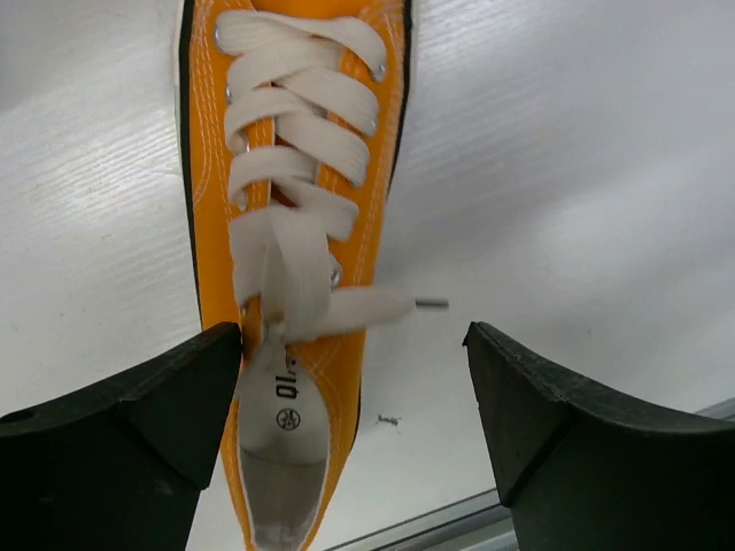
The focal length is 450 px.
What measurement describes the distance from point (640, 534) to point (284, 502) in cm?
13.4

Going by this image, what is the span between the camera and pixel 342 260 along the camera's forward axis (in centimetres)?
13.9

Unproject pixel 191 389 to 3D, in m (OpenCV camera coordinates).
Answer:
(-0.045, 0.027, 0.112)

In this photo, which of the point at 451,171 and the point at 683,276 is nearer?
the point at 451,171

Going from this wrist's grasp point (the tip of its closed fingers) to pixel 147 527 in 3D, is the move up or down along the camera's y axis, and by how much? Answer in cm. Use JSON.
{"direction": "down", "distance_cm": 3.4}

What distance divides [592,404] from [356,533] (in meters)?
0.23

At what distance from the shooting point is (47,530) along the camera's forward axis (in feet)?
0.22

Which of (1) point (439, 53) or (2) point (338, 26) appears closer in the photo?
(2) point (338, 26)

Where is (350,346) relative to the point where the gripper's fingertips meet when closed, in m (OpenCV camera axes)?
(-0.001, 0.006, 0.009)

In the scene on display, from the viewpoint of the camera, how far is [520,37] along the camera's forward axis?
0.598 feet

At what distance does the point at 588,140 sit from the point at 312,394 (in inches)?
6.33

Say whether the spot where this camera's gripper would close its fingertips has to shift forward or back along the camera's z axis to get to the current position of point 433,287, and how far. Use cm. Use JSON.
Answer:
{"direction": "forward", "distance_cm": 6.6}

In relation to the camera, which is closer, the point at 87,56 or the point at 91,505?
the point at 91,505

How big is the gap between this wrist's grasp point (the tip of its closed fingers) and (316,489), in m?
0.06

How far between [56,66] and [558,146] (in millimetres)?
207

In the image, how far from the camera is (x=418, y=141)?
0.19 m

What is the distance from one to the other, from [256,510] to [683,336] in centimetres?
22.8

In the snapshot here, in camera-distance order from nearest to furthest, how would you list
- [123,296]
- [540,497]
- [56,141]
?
[540,497] < [56,141] < [123,296]

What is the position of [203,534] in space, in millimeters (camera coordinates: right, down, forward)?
(-95, 143, 252)

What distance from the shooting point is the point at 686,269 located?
0.734ft

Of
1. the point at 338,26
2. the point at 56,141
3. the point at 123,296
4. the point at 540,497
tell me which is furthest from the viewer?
the point at 123,296

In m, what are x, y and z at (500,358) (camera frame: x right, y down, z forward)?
(0.034, 0.020, 0.117)

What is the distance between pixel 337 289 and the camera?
13.7 cm

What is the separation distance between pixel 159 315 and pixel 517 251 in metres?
0.17

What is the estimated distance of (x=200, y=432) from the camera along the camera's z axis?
0.384 ft

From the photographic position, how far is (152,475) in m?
0.09

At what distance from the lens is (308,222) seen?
12.4 centimetres
